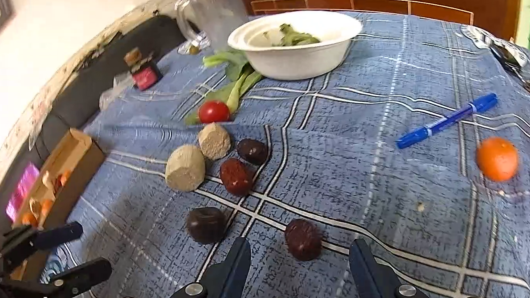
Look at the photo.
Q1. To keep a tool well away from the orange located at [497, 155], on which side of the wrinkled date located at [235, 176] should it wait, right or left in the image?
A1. left

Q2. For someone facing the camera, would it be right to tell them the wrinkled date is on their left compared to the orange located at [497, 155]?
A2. no

